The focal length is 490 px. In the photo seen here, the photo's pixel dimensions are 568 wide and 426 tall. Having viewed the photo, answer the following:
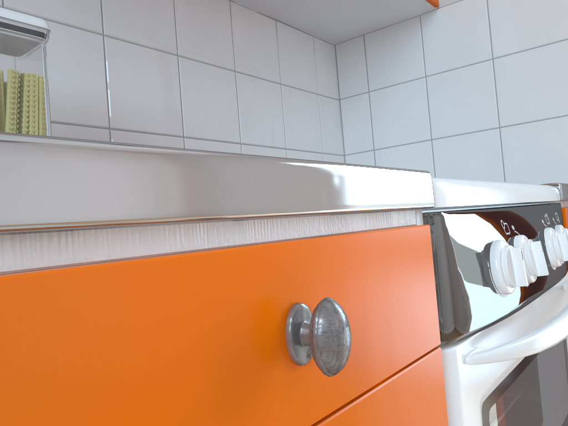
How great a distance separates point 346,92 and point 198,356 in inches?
58.9

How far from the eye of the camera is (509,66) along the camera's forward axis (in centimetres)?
130

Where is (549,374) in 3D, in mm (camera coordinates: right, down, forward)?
(417, 248, 731)

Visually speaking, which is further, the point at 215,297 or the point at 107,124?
the point at 107,124

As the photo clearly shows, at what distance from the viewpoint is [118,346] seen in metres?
0.19

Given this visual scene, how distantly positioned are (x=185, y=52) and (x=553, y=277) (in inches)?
34.0

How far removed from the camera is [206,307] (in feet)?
0.73

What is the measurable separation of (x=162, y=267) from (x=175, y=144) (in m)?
0.91

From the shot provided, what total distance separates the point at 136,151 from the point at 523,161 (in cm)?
130

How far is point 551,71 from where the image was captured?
1235 mm

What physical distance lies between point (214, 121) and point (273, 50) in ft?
1.12

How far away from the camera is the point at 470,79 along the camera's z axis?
1.36 meters

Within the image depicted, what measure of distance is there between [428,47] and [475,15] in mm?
147

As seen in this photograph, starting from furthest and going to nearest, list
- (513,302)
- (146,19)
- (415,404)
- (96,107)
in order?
(146,19), (96,107), (513,302), (415,404)

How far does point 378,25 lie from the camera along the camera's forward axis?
4.94ft

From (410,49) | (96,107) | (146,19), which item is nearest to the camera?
(96,107)

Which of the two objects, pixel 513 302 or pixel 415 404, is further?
pixel 513 302

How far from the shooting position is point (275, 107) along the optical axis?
137 centimetres

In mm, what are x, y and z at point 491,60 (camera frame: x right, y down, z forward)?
(600, -398, 1327)

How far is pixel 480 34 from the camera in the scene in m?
1.34

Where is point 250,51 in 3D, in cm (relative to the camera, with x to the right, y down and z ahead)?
(-5, -41, 131)

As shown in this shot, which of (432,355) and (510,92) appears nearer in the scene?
(432,355)

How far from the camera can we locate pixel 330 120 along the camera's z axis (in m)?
1.58
